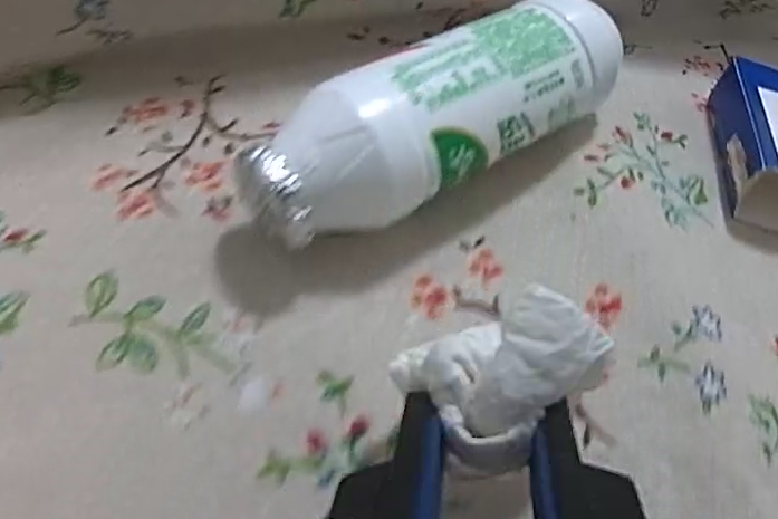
Would cropping away the right half of this picture keep the part of the floral cloth at pixel <11, 238> in view?
Answer: yes
Poking the crumpled white tissue so it moves toward the image's vertical centre line: left or right side?
Answer: right
